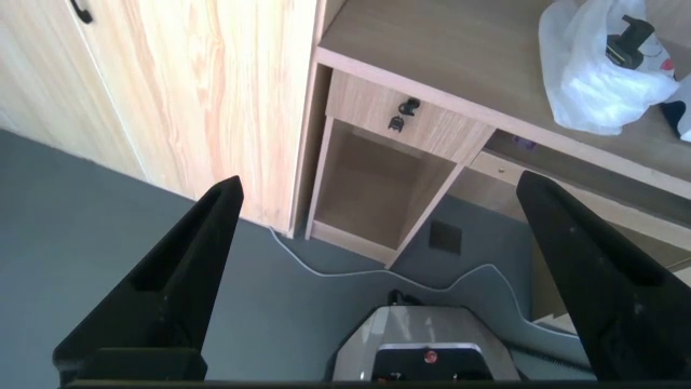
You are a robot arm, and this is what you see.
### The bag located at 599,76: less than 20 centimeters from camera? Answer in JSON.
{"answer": false}

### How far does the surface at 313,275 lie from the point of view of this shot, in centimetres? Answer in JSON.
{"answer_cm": 103.8}

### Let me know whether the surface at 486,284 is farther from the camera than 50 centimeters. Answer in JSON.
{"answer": true}

